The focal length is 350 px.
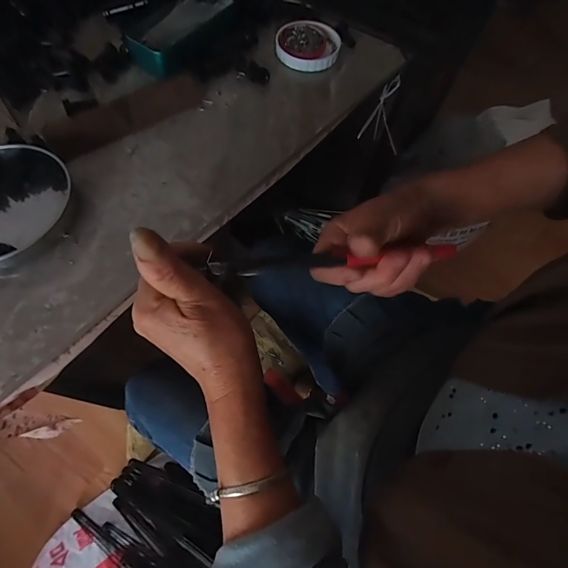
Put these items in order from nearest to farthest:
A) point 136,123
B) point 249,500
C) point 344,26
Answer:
point 249,500 < point 136,123 < point 344,26

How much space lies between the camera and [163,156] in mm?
406

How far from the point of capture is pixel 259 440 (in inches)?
8.81

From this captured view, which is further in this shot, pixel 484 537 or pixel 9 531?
pixel 9 531

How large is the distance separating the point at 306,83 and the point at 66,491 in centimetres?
112.8

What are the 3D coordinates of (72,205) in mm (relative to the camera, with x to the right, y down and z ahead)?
(-223, -82, 367)

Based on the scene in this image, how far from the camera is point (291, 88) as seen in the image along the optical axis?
46.9 cm

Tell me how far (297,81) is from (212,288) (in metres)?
0.381

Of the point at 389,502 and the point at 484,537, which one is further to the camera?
the point at 389,502

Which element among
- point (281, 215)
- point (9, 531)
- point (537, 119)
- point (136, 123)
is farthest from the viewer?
point (281, 215)

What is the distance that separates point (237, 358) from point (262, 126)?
1.065ft

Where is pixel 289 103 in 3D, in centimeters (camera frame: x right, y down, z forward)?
(0.7, -23.6, 45.3)

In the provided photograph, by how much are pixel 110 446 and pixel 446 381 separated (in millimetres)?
1009

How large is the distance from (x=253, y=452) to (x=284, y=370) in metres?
0.873

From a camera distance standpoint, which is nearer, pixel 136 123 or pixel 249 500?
pixel 249 500

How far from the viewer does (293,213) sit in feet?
4.114

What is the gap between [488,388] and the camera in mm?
230

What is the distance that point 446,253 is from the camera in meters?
0.286

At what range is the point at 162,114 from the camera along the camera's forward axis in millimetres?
424

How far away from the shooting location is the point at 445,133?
3.059ft

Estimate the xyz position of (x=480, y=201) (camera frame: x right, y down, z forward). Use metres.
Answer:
(0.174, -0.073, 0.309)

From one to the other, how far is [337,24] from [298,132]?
23.1cm

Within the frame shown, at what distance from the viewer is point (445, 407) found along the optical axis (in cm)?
26.4
